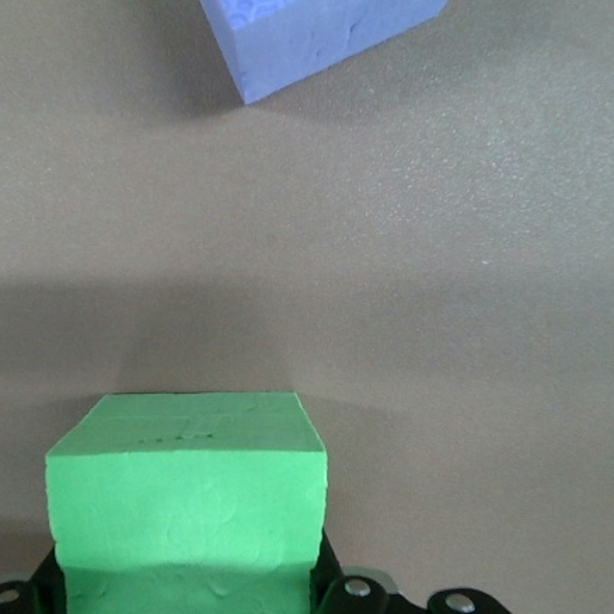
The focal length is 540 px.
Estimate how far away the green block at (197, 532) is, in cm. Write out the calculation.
Actual size ≈ 5.8 cm
Opposite edges: (52, 532), (320, 532)
Size in the image = 320 - 52 = 268 px
Depth = focal length * actual size / size in the image = 540 * 5.8 / 268 = 11.7 cm
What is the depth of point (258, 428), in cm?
13.3
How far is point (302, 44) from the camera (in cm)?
12.6
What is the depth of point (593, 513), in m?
0.175
